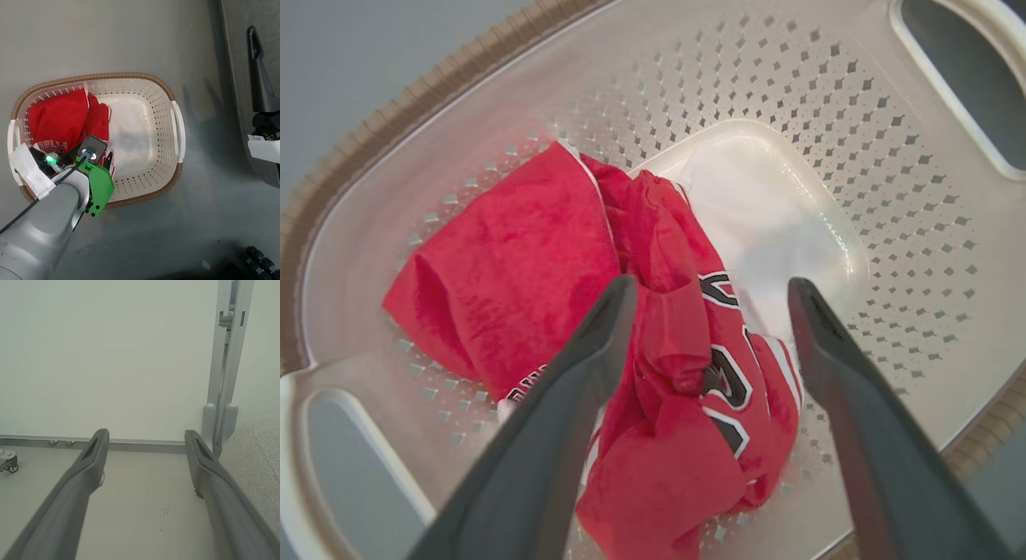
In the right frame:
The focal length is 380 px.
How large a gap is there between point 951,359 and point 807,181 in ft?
0.533

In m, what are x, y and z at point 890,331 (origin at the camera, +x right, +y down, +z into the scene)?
(0.152, 0.033, 0.228)

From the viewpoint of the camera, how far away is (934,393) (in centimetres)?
16.6

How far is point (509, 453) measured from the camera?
6.5cm

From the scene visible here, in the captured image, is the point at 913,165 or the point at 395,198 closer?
the point at 395,198

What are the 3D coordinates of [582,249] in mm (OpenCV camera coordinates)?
(-33, -15, 190)

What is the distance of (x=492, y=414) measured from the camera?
213mm

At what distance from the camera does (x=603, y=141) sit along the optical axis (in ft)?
0.746

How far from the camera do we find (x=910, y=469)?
55 mm

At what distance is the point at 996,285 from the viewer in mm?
168

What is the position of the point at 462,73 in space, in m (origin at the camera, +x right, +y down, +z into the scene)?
(-0.069, -0.076, 0.144)

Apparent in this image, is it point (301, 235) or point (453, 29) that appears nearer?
point (301, 235)

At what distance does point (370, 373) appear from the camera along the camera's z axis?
0.167 metres

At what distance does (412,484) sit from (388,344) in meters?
0.059

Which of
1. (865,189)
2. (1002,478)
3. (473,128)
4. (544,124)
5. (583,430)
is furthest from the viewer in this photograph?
(1002,478)

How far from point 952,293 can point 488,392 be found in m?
0.254

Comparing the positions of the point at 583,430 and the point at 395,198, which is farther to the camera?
the point at 395,198

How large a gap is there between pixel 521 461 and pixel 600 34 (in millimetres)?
166

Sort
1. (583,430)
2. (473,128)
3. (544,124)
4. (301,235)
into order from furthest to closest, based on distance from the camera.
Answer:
(544,124) > (473,128) > (301,235) > (583,430)

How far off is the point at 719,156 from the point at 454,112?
0.614ft

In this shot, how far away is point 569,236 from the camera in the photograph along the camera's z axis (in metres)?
0.188

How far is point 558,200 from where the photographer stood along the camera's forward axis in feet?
0.606

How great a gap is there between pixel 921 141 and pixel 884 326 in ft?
0.390
